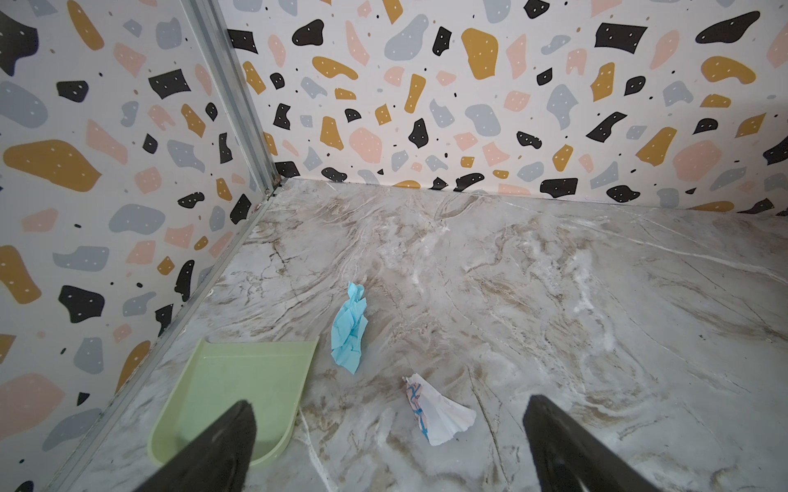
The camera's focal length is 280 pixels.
Input: Along the direction of approach, how far does the light blue scrap at (x=349, y=332) lie ahead of the tips, in millimeters? No need to be exact.
Output: 173 millimeters
Input: Sideways adjustment for the pale green dustpan, in millimeters? No need to be exact.
Output: left: 155 millimeters
Input: Where does the white printed scrap at (x=439, y=415) sit laterally compared with the fingertips, in millimeters? No need to be exact.
Output: right: 47 millimeters
Input: What forward distance along the gripper's pointing direction separates the fingertips from the pale green dustpan, in millimeters? No need to be exact.
Output: 131 millimeters
